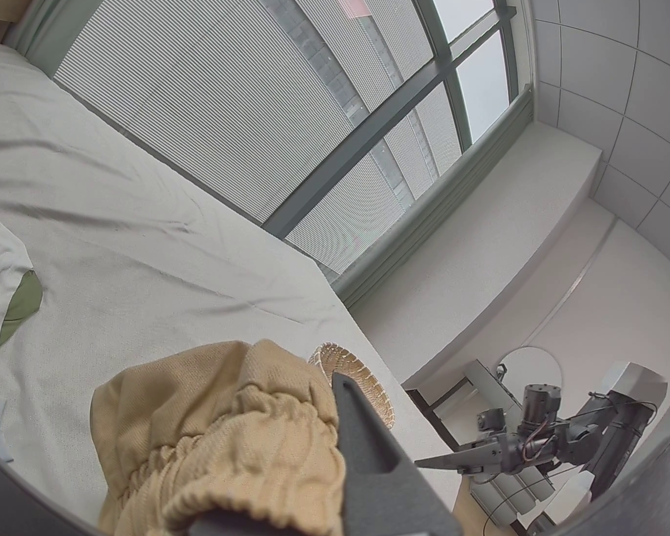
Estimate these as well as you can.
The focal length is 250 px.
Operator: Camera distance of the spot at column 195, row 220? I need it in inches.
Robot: 29 inches
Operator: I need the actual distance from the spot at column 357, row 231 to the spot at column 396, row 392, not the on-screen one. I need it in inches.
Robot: 44 inches
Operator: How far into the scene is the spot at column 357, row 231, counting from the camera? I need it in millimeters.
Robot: 1788 millimeters
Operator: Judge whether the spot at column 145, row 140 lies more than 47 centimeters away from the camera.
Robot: yes
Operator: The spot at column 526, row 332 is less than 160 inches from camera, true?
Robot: yes
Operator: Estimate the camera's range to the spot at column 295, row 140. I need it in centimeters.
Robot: 125 centimeters
